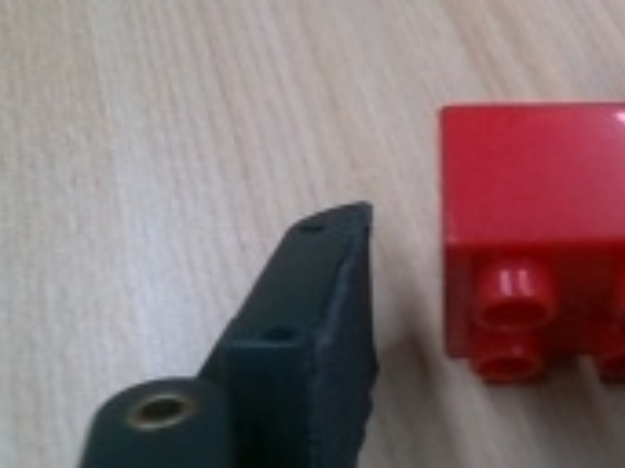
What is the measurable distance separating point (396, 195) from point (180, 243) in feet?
0.108

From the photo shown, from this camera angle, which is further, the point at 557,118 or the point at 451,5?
the point at 451,5

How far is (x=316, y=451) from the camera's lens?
7.1 cm

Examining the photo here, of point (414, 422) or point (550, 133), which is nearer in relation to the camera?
point (550, 133)

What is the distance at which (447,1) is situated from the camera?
0.142 m

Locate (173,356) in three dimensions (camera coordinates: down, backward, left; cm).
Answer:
(1.7, -11.6, 1.8)

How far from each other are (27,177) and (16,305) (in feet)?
0.074

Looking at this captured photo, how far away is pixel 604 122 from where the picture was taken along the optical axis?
0.080 meters

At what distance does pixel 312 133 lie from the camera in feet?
0.431

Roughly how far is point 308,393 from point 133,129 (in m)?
0.079

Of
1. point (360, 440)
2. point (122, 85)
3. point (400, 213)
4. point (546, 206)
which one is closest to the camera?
point (546, 206)

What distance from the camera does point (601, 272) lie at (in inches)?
3.04

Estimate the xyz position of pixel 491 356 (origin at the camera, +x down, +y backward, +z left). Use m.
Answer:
(0.015, -0.093, -0.021)

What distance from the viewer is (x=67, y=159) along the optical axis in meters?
0.136

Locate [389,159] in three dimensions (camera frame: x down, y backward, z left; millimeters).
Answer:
(-12, -127, -13)

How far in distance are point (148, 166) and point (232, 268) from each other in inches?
0.96

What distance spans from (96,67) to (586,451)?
0.103 metres

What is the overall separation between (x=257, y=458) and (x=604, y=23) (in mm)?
102

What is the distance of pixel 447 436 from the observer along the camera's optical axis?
0.104 m

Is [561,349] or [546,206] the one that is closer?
[546,206]

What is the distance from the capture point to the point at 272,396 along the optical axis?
0.234ft

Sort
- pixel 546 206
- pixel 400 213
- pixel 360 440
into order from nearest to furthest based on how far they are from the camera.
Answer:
pixel 546 206
pixel 360 440
pixel 400 213

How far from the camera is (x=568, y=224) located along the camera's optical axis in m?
0.075
